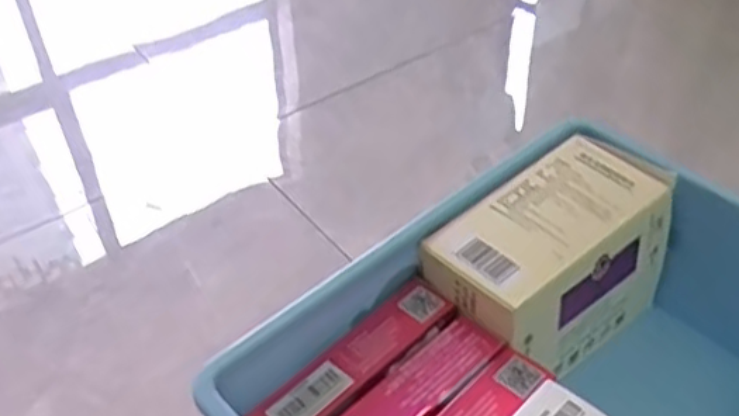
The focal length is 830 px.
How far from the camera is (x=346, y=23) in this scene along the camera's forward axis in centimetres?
138.7

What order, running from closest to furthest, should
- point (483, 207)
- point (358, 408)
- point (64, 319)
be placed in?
1. point (358, 408)
2. point (483, 207)
3. point (64, 319)

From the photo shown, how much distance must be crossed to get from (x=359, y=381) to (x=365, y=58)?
101.5 centimetres

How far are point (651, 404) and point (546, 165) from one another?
0.160 meters

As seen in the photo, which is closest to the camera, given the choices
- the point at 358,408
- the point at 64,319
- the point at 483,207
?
the point at 358,408

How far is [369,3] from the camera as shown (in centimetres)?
142.6

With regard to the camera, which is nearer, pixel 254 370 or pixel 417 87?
pixel 254 370

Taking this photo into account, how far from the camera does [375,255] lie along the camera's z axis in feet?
1.483

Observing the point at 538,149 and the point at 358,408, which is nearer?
the point at 358,408

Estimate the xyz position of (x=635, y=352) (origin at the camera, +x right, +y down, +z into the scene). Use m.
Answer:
(0.169, 0.092, 0.522)

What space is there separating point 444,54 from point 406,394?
41.69 inches

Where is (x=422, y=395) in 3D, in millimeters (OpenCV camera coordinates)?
(27, 94, 414)

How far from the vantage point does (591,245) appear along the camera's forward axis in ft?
1.475

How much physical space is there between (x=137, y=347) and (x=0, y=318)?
0.257 m

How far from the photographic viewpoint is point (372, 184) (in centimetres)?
128.9

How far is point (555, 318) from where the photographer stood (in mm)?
454

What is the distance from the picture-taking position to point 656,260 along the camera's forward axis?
1.671 feet

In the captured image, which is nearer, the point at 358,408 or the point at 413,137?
the point at 358,408

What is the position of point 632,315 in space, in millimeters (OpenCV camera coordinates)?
(168, 69, 526)

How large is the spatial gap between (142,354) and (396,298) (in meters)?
0.550

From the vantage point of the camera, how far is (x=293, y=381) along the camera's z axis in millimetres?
424

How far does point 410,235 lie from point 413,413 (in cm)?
10.3

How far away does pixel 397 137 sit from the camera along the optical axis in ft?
4.328
